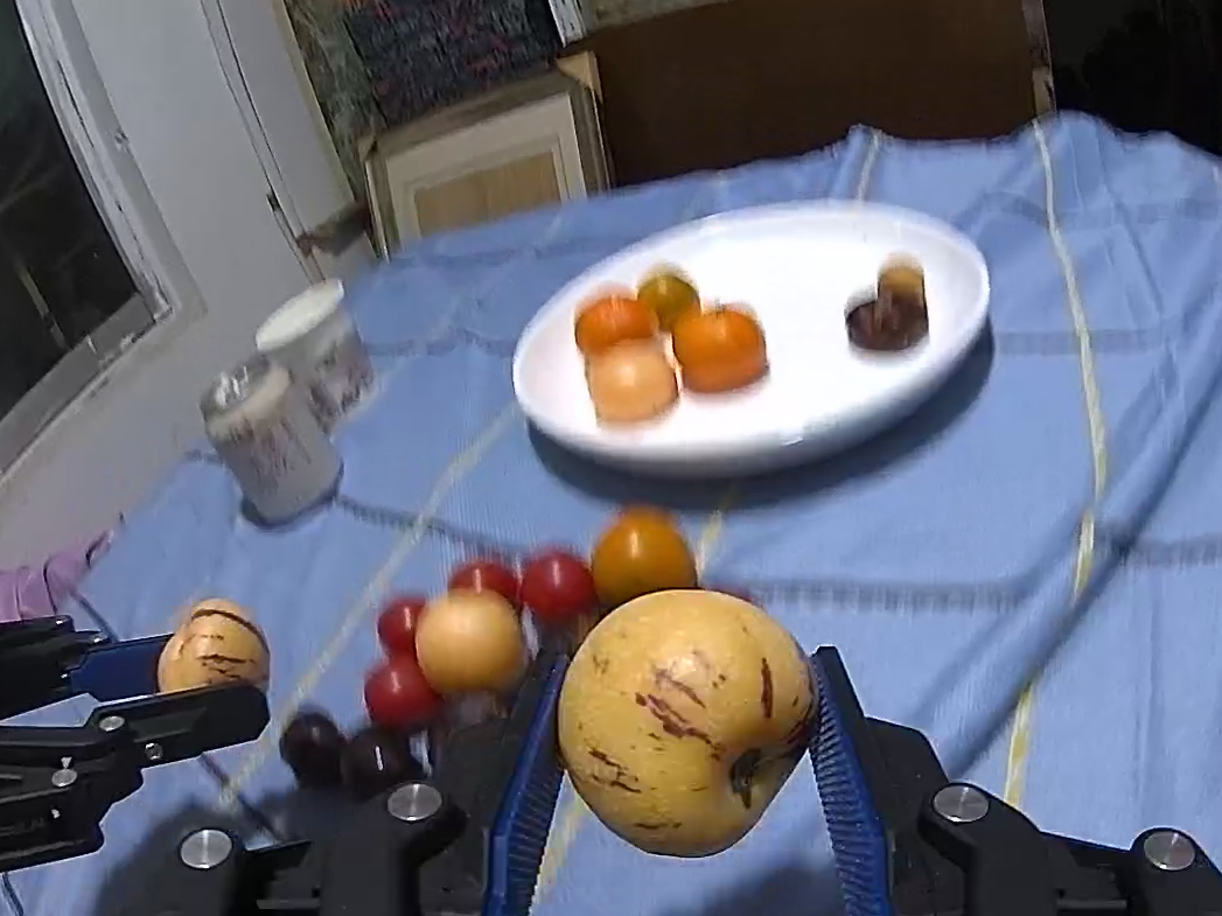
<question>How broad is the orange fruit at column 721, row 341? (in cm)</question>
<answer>Approximately 4.4 centimetres.</answer>
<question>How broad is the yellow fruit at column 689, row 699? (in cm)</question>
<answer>Approximately 3.7 centimetres.</answer>
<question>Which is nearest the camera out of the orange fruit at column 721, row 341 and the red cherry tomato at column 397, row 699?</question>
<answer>The red cherry tomato, by the look of it.</answer>
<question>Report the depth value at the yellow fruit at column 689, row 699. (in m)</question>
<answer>0.096 metres, roughly.</answer>
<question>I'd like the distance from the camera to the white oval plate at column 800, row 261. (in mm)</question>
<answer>Depth: 441 millimetres.</answer>
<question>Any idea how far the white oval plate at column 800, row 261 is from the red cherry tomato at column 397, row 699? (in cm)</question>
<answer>Just about 34.8 centimetres.</answer>
